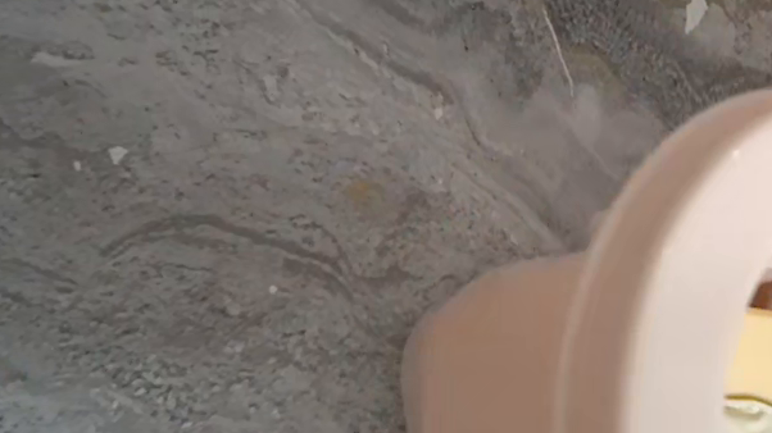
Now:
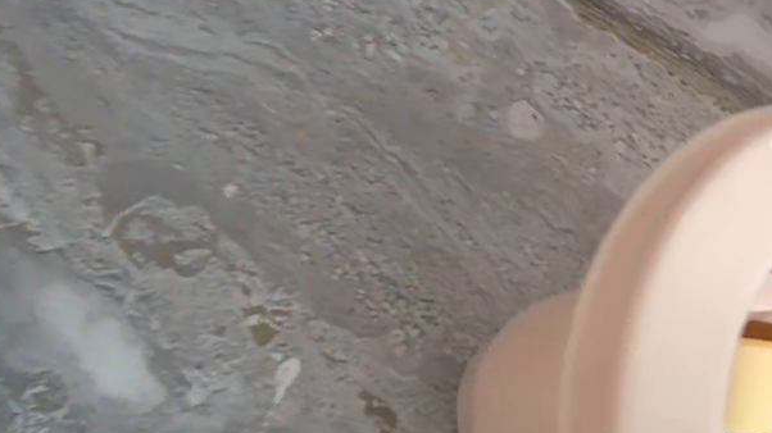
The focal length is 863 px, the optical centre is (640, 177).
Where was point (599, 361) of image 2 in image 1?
moved
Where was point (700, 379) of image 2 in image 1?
moved
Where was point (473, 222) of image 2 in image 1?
out of view
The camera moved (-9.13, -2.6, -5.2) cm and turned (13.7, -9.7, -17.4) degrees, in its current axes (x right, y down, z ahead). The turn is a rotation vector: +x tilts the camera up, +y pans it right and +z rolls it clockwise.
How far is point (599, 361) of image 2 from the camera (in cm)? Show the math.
Match in image 1: it moved, so can't triangulate
Depth ≈ 7.8 cm
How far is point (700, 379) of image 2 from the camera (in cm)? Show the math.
Match in image 1: it moved, so can't triangulate
Depth ≈ 7.9 cm
